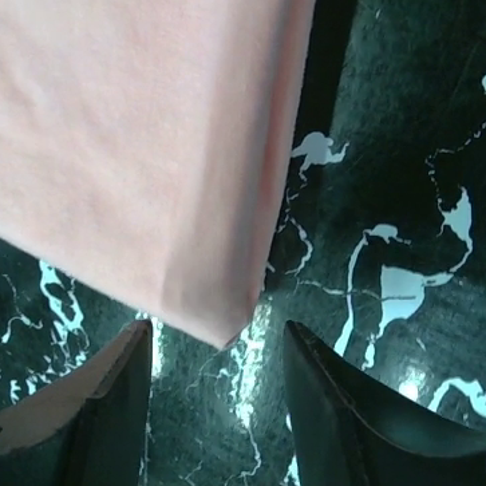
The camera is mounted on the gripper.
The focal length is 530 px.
[request] Give me the range from the camera to the pink cloth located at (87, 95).
A. 47 centimeters
B. 15 centimeters
C. 8 centimeters
D. 26 centimeters
[reply] B
[request] Tell me the sideways distance I'd have to cover to line up with the pink cloth.
A. right 4 centimeters
B. left 4 centimeters
[reply] B
